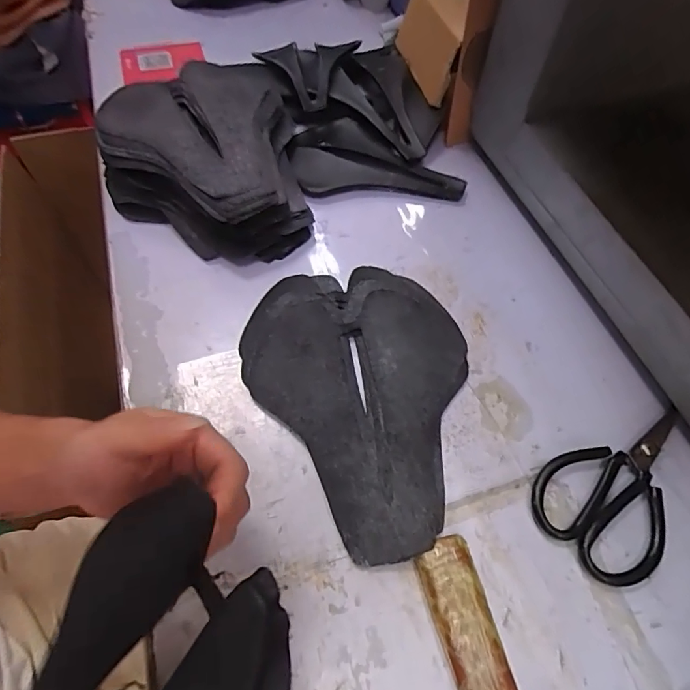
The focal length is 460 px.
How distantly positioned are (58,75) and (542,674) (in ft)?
4.779

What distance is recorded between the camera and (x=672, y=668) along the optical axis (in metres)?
0.326

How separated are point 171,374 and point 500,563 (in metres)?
0.324

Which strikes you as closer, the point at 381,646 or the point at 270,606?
the point at 270,606

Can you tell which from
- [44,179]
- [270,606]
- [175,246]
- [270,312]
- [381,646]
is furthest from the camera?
[44,179]

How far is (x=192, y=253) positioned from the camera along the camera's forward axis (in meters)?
0.510

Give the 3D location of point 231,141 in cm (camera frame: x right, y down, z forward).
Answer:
(-12.6, -22.6, 51.6)

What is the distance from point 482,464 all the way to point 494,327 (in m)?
0.148

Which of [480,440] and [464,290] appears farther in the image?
[464,290]

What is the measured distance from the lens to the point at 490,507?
381 millimetres

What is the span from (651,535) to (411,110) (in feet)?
1.772

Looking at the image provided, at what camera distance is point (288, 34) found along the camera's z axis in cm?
85.4

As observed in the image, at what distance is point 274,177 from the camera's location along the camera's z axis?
0.483 metres

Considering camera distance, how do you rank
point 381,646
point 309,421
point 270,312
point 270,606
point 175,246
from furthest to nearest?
point 175,246 > point 270,312 > point 309,421 > point 381,646 > point 270,606

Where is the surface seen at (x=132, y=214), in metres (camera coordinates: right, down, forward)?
(-0.243, -0.149, 0.530)

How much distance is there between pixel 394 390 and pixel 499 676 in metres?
0.218

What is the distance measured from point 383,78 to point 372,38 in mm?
186

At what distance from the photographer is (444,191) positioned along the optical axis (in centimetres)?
56.4

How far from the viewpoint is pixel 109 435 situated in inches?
10.66

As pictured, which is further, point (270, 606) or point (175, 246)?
point (175, 246)

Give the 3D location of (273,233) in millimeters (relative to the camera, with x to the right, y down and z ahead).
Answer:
(-75, -117, 490)

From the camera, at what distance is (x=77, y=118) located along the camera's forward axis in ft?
3.849

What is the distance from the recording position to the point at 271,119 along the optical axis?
21.38 inches
